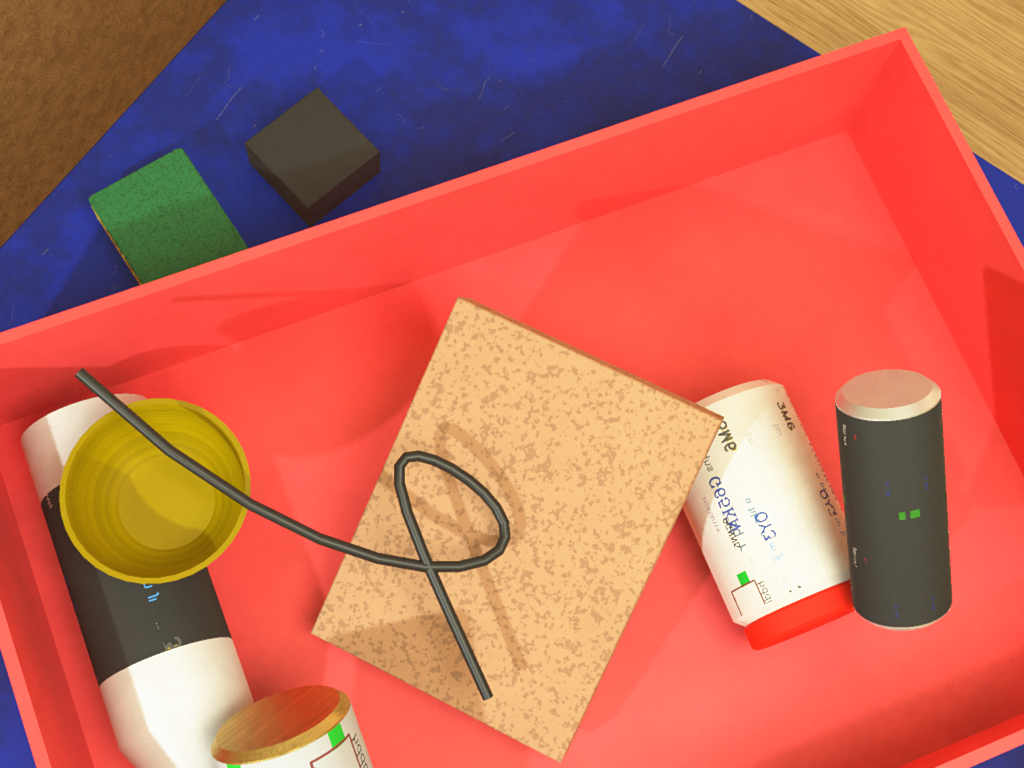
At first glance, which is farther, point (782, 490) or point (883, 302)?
point (883, 302)

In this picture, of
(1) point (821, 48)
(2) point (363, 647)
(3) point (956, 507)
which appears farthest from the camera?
(1) point (821, 48)

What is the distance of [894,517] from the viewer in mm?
769

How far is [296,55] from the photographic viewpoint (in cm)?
100.4

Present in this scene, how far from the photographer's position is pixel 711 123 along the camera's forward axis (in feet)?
2.970

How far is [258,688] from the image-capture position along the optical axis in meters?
0.872

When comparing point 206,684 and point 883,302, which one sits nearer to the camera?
point 206,684

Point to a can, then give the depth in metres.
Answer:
(895, 498), 0.764 metres

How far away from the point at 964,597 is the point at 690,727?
0.189 meters

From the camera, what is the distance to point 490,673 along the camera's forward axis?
0.840m

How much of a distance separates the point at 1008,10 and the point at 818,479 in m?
1.122

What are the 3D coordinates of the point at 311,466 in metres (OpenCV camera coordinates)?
(-0.122, 0.050, 0.915)

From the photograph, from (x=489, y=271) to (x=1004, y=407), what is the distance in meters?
0.334

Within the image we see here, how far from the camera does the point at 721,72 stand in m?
1.020

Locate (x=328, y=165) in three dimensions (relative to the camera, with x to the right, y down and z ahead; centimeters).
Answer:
(-11.6, -13.8, 94.6)

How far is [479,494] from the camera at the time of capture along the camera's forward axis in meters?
0.816

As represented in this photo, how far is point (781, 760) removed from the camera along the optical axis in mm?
879

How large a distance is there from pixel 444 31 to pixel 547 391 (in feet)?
1.039
